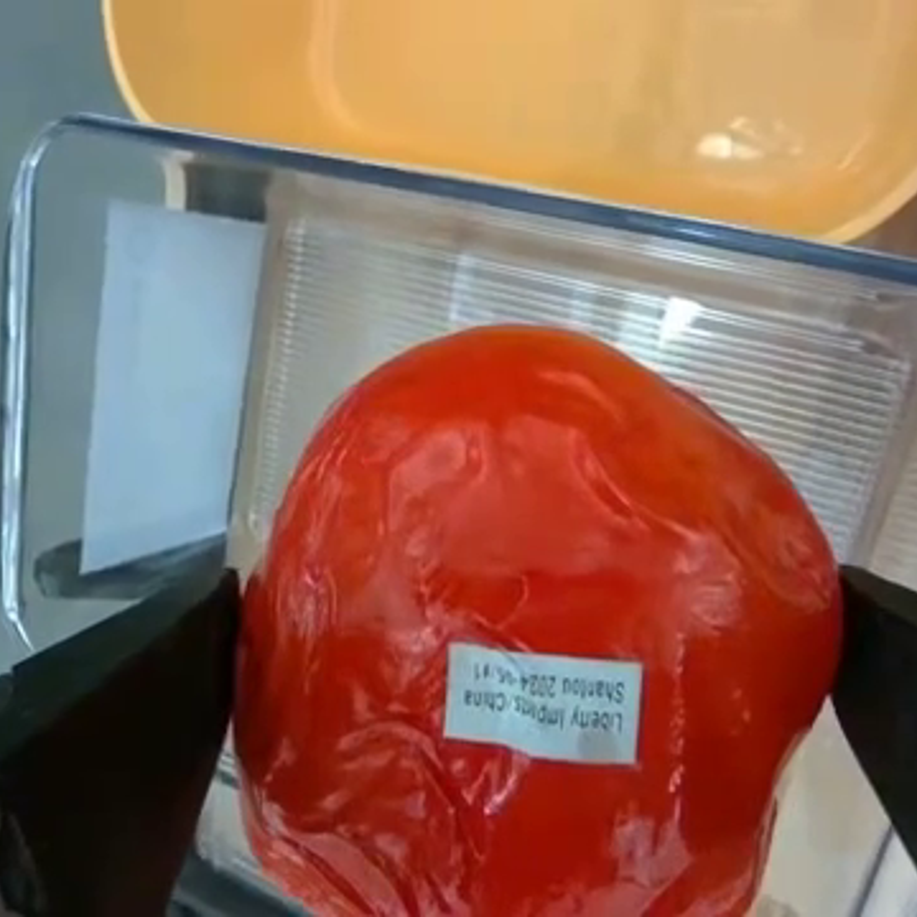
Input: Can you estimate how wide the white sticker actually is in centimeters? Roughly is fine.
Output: 1 centimetre
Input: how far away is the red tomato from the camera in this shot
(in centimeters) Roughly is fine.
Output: 8 centimetres
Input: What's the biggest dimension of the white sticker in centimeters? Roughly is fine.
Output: 2 centimetres
